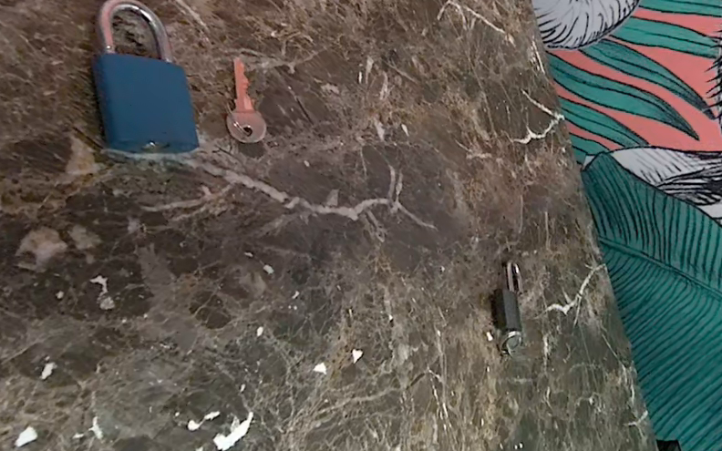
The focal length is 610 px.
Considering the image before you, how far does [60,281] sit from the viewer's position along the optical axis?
0.793ft

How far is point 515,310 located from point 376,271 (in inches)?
6.32

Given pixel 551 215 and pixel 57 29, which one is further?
pixel 551 215

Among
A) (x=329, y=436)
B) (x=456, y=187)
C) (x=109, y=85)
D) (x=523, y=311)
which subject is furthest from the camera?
(x=523, y=311)

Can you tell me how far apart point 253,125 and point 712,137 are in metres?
0.598

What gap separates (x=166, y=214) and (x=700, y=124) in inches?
25.65

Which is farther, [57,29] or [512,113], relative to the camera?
[512,113]

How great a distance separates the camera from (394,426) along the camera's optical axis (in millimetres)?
353

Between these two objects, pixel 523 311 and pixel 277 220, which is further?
pixel 523 311

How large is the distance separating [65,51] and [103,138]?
3.5 cm

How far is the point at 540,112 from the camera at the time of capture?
0.660 m

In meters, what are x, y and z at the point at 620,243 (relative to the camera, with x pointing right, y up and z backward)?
(0.342, -0.022, -0.761)

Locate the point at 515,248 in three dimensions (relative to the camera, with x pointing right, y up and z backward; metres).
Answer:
(0.139, -0.018, -0.529)

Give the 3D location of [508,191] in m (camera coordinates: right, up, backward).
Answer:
(0.137, 0.029, -0.547)

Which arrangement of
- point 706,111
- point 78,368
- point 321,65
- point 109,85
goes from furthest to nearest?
1. point 706,111
2. point 321,65
3. point 109,85
4. point 78,368

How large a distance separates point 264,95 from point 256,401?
14.8 cm

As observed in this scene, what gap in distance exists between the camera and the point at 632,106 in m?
0.739

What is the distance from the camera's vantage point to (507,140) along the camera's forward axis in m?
0.570

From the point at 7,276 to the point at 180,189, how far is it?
7.7 centimetres

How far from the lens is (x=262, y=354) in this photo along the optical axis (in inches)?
11.75

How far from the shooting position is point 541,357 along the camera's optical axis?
51.5 cm

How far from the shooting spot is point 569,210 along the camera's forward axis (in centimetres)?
65.3

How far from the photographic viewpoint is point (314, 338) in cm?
32.5
